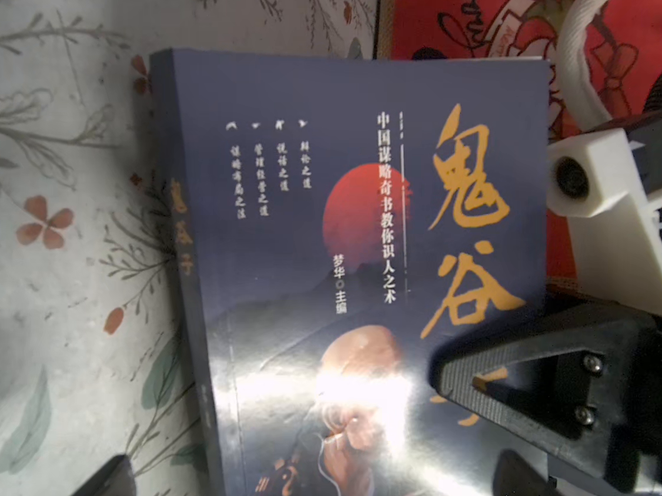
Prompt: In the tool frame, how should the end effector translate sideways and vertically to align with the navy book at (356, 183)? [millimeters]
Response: The sideways and vertical offset from the gripper's axis to the navy book at (356, 183) is 16 mm to the right and 44 mm up.

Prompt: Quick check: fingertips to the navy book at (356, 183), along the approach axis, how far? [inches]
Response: Still 2.8 in.

